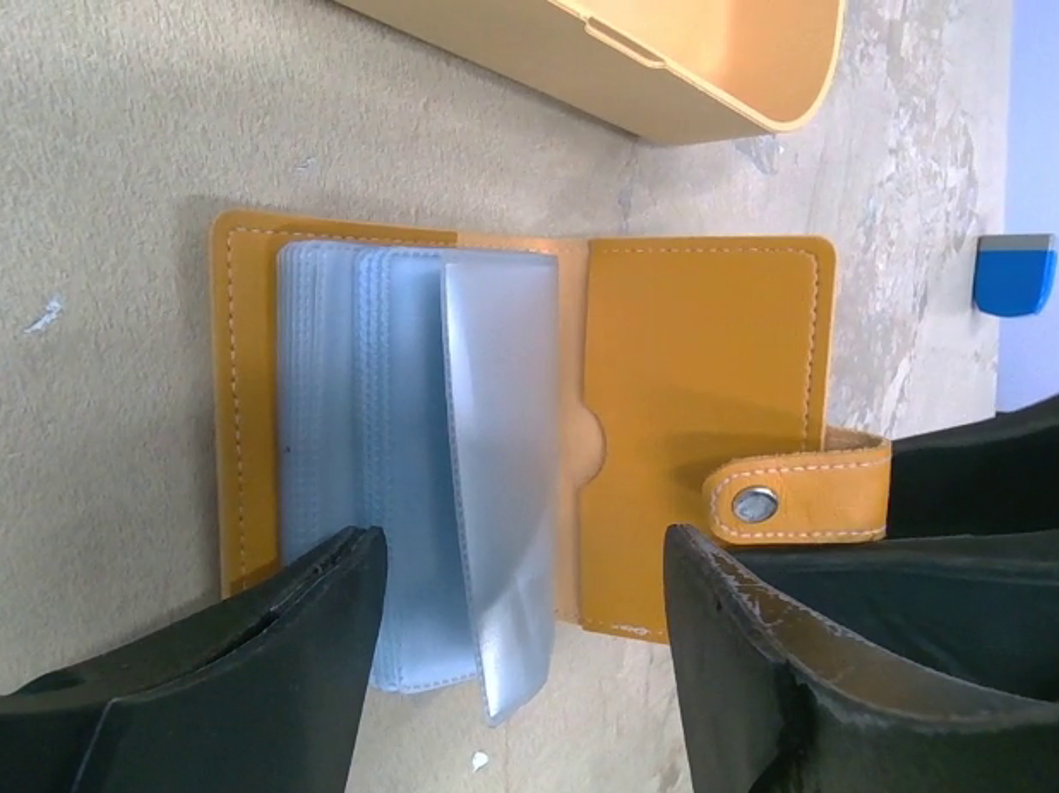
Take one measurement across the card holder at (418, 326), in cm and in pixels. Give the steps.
True span ≈ 8.9 cm
Edge pixels: (418, 249), (418, 691)
Apparent span = 691 − 249 = 442 px
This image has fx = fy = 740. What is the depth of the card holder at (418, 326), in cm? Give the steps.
Distance = focal length × true span / apparent span = 740 × 8.9 / 442 = 14.9 cm
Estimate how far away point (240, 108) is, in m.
0.136
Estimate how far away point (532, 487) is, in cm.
16.0
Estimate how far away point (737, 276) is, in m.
0.167
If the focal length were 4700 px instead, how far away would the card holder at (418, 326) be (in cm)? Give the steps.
Distance = focal length × true span / apparent span = 4700 × 8.9 / 442 = 94.6 cm
